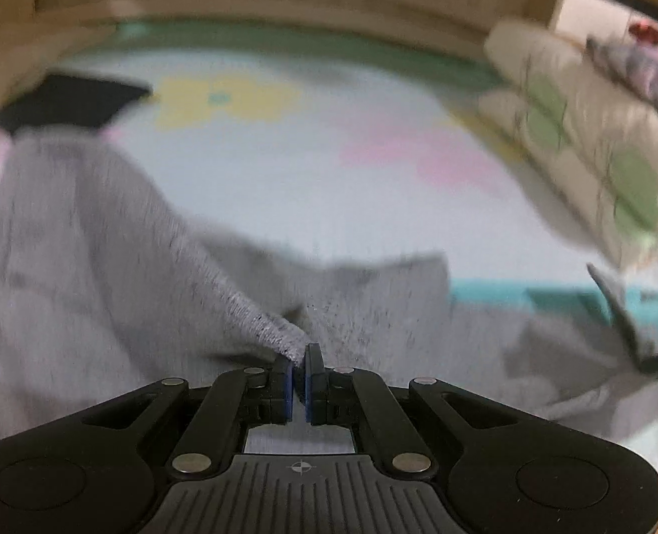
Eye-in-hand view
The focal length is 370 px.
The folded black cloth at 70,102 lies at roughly 17.4 in from the camera.
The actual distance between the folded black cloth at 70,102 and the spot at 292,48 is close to 24.4 in.
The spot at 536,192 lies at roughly 20.9 in from the camera.
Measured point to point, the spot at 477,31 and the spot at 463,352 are 50.0 in apart.
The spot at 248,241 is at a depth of 12.8 in.
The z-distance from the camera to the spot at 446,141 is 23.3 in.
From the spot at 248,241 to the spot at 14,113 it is 19.3 in.
